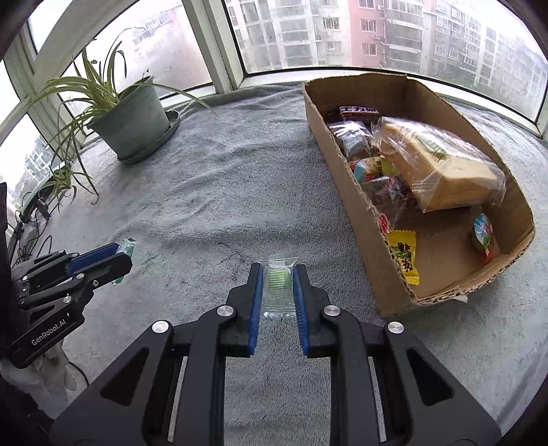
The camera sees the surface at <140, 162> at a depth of 30.8 cm.
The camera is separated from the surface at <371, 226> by 11.2 cm.
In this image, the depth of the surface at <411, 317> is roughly 12.1 cm.
